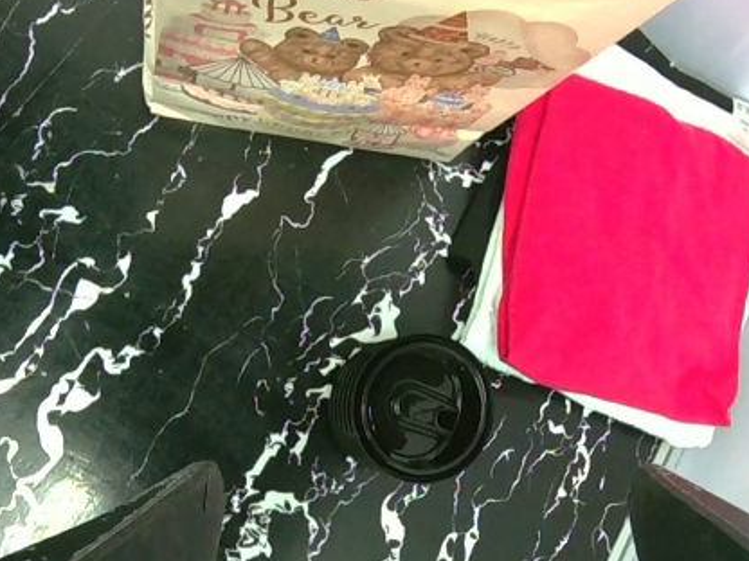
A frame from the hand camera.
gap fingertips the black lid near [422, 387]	0.289 m
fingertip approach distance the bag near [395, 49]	0.279 m
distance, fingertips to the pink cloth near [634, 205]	0.429 m
